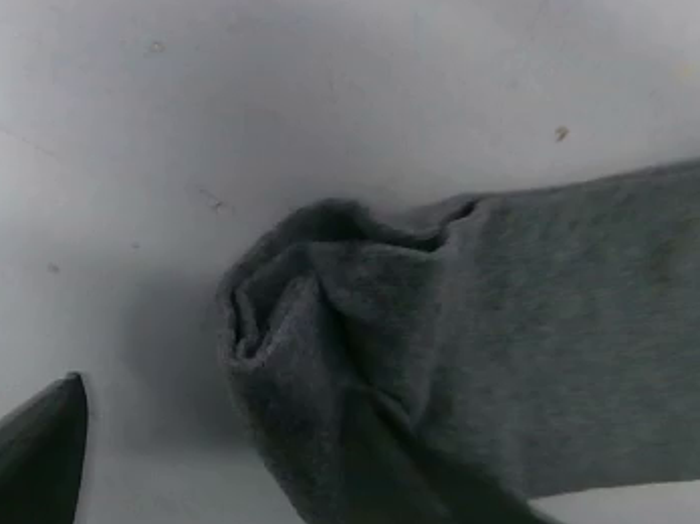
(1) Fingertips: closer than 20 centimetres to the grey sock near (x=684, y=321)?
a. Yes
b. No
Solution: a.
